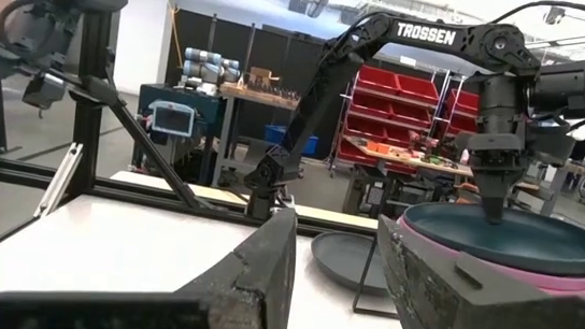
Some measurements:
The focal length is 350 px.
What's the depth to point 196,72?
257.7 cm.

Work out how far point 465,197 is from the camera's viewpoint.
275.1 cm.

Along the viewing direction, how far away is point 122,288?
45.5 cm.

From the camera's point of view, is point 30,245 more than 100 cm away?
No.

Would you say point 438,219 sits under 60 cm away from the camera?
Yes.

